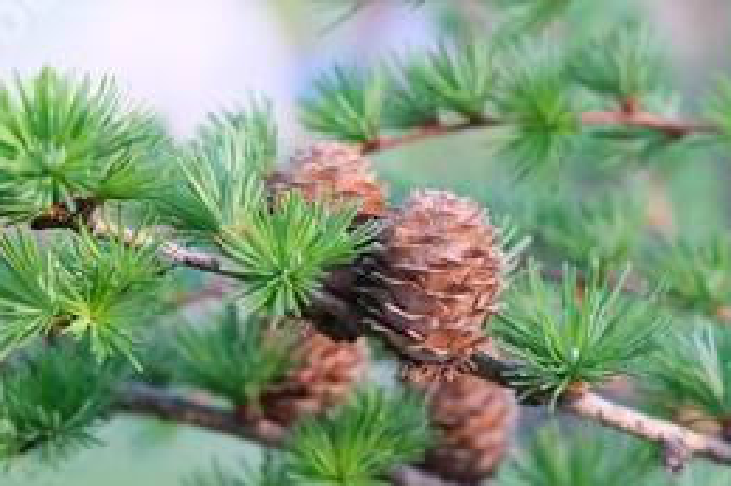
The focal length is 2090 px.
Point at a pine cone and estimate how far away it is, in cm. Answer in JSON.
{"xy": [434, 279], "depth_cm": 34.4}
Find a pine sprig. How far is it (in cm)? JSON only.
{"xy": [63, 147], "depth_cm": 32.3}
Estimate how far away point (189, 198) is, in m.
0.342
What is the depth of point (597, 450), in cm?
42.9
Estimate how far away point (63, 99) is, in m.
0.324
